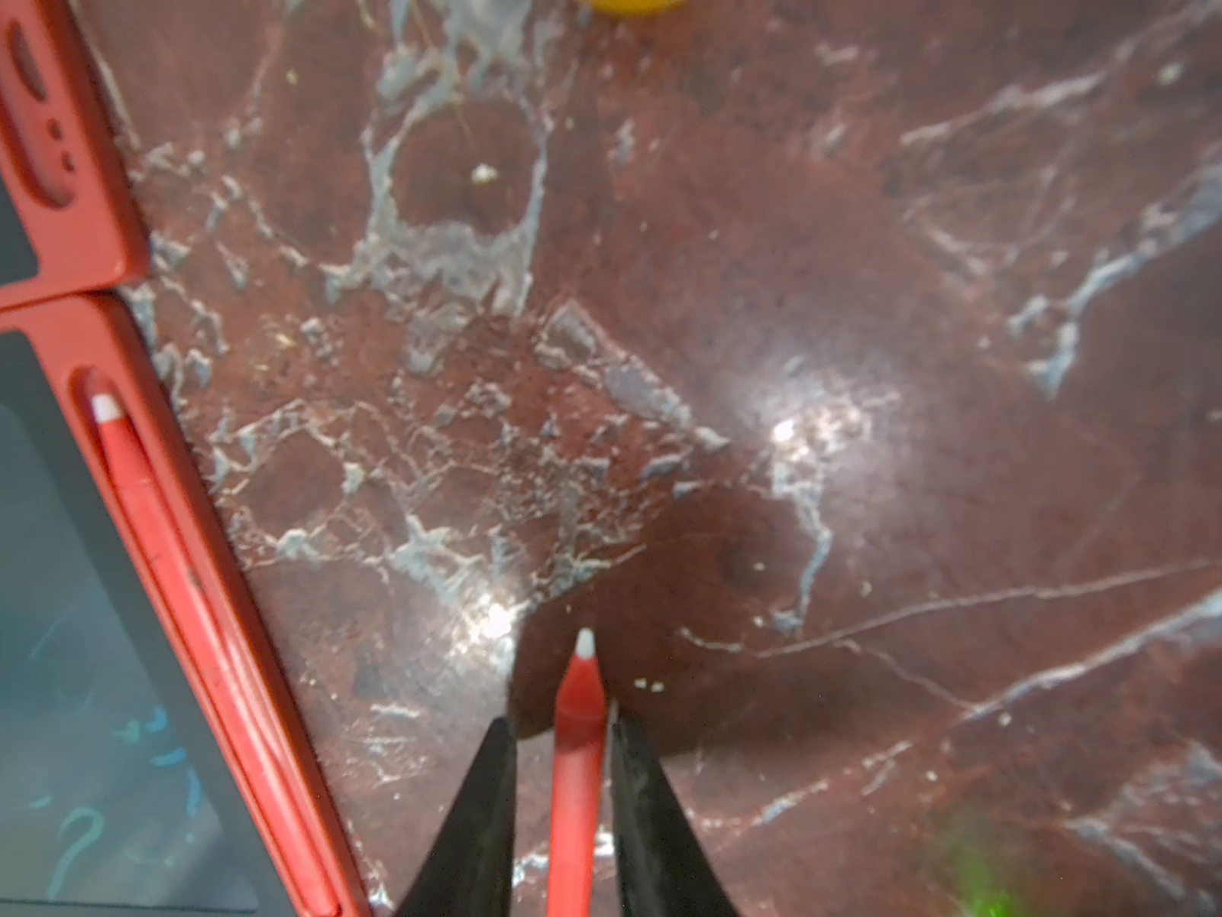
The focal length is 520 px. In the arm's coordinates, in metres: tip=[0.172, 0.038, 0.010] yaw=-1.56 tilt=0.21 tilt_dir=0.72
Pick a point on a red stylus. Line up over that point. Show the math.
Red stylus: at (581, 711)
Going straight down, the gripper lands at: (564, 744)
Error right in the image ≈ 0.004 m
Error up in the image ≈ 0.011 m
Image right, in the arm's axes = (cos(yaw), sin(yaw)) = (cos(-1.56), sin(-1.56)) = (0.011, -1.000)
Image up, in the arm's axes = (-sin(yaw), cos(yaw)) = (1.000, 0.011)
Move = error right * image right + error up * image up = 0.004 * (0.011, -1.000) + 0.011 * (1.000, 0.011) = (0.011, -0.004) m
Target = tip + move = (0.172, 0.038) + (0.011, -0.004) = (0.183, 0.034) m
Length of the move = sqrt(0.011^2 + (-0.004)^2) = 0.012 m
Lined up before the move (within 0.02 m)? 0.012 < 0.02, so yes
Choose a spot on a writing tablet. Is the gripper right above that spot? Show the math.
Writing tablet: at (72, 753)
Going straight down, the gripper lands at: (564, 744)
Error right in the image ≈ -0.112 m
Error up in the image ≈ -0.020 m
Image right, in the arm's axes = (cos(yaw), sin(yaw)) = (cos(-1.56), sin(-1.56)) = (0.011, -1.000)
Image up, in the arm's axes = (-sin(yaw), cos(yaw)) = (1.000, 0.011)
Move = error right * image right + error up * image up = -0.112 * (0.011, -1.000) + (-0.020) * (1.000, 0.011) = (-0.021, 0.112) m
Target = tip + move = (0.172, 0.038) + (-0.021, 0.112) = (0.151, 0.150) m
Length of the move = sqrt((-0.021)^2 + 0.112^2) = 0.114 m
Lined up (within 0.02 m)? 0.114 >= 0.02, so no
